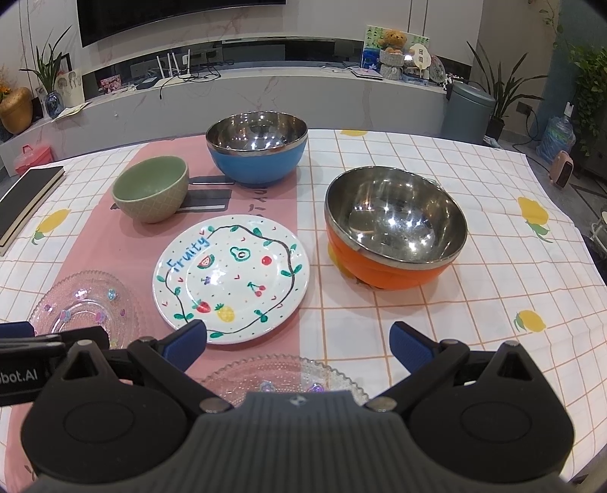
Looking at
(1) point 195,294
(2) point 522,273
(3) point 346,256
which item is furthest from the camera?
(2) point 522,273

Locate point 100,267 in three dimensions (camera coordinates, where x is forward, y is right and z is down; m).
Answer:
(0.264, -0.224, 0.013)

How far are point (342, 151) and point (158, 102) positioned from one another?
1294 mm

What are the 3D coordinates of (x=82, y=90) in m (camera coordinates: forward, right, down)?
(1.199, -1.404, -1.070)

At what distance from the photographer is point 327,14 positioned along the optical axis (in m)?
1.113

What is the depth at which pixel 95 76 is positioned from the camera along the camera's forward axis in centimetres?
120.7

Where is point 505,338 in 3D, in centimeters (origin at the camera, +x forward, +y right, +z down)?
(21.8, 20.3, 8.2)

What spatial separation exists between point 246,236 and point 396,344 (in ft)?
0.684

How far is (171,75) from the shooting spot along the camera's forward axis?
4.092 ft

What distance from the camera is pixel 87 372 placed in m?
0.066

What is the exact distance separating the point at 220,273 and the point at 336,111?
4.416 feet

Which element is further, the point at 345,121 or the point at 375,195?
the point at 345,121

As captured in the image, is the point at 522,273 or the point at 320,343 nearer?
the point at 320,343

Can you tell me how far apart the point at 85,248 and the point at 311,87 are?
1301 millimetres

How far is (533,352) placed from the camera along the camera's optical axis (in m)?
0.205

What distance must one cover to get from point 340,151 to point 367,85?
1.085 m

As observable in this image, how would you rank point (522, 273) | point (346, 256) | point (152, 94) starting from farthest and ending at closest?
point (152, 94) > point (522, 273) > point (346, 256)

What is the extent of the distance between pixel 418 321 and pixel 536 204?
0.384 m

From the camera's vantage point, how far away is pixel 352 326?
232 millimetres

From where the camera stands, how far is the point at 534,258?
29.1cm

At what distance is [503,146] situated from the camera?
151.8 centimetres

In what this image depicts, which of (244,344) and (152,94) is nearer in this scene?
(244,344)

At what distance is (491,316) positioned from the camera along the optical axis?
237mm
